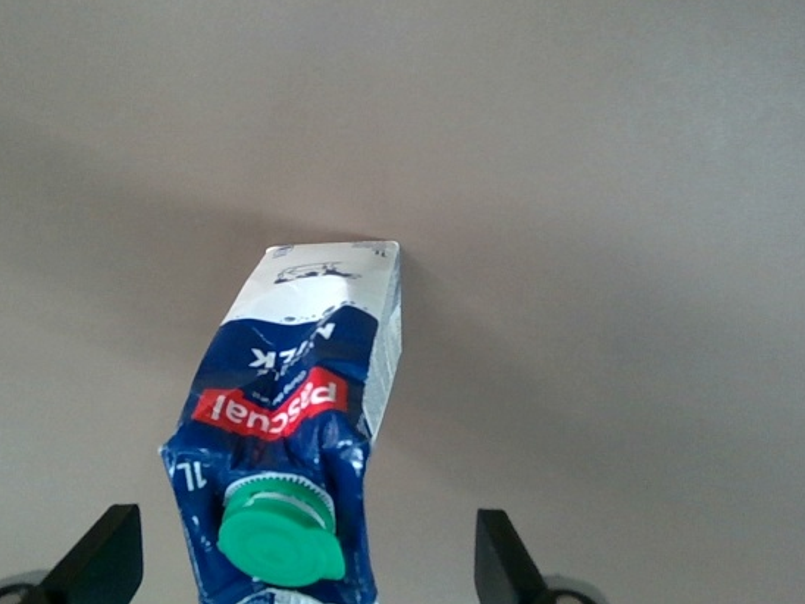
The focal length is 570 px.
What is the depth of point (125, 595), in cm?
14.0
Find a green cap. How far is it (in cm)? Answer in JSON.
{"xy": [278, 540], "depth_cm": 14.6}
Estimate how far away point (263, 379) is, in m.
0.191
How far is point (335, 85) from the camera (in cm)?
28.3
